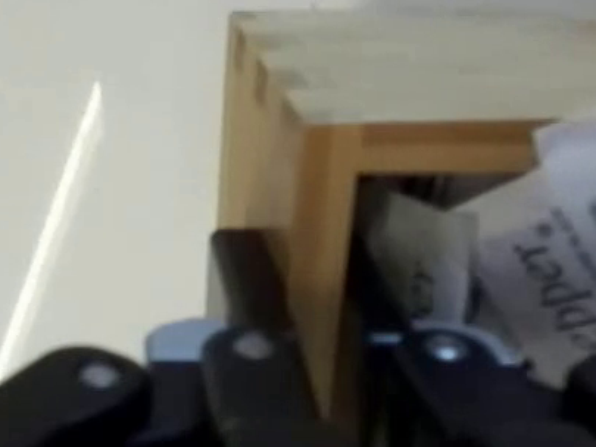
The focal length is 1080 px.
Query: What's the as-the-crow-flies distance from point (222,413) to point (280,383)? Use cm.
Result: 1.2 cm
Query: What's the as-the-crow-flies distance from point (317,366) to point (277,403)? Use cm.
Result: 3.1 cm
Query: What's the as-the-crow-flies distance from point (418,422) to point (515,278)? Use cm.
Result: 3.3 cm
